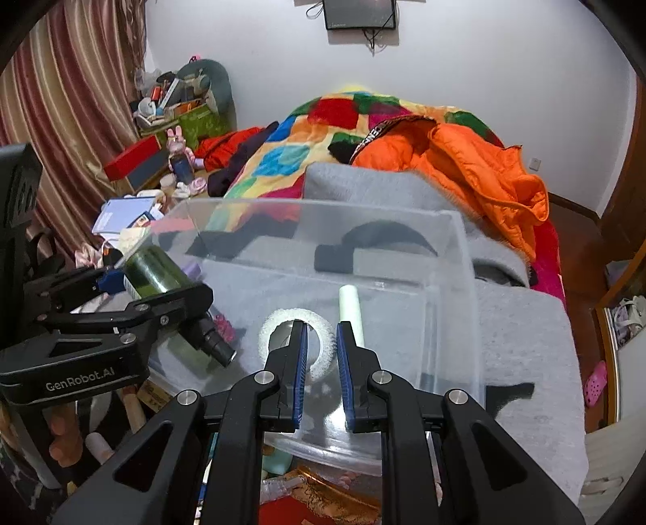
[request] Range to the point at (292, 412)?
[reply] 6.6 centimetres.
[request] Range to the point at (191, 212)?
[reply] 23.2 centimetres.
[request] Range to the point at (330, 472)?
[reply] 11.2 centimetres.
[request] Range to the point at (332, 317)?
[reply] 19.6 centimetres.
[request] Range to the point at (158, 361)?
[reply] 17.6 centimetres.
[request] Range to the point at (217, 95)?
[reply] 131.1 centimetres.
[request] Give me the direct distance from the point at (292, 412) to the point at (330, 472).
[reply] 9.3 centimetres.
